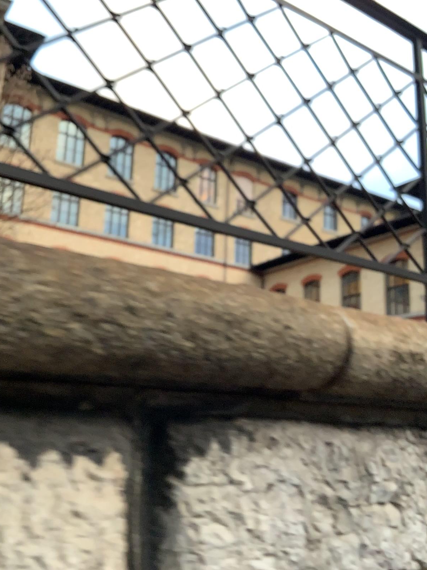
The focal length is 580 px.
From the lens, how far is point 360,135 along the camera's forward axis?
1671mm

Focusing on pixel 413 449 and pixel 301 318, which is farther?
pixel 413 449

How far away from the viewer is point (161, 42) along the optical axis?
131cm

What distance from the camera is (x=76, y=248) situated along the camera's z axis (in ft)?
3.34

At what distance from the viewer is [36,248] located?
875mm

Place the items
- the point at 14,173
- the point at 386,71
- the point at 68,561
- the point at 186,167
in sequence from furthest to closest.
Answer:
the point at 386,71 > the point at 186,167 > the point at 14,173 > the point at 68,561

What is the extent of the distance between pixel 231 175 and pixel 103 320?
1.91 ft

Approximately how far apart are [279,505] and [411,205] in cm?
101

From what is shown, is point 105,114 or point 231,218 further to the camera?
point 231,218

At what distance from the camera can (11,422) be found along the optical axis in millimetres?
898

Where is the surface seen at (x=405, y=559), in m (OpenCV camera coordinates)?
(0.42, 0.60, 1.27)

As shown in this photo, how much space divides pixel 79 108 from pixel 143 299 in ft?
1.52

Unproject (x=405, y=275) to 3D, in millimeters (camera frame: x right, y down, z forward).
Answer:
(542, -28, 1640)

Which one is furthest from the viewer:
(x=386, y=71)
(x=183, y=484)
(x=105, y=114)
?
(x=386, y=71)

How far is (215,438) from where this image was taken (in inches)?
43.2

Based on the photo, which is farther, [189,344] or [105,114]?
[105,114]

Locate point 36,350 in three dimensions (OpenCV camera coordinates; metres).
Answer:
(-0.26, 0.10, 0.86)

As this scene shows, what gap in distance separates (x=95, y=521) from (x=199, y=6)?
3.80 feet

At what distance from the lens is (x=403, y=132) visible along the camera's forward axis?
1783 millimetres

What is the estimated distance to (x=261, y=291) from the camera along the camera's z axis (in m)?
1.12

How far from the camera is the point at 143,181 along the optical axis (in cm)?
121

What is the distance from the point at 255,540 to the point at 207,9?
119 cm

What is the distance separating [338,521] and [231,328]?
0.50m
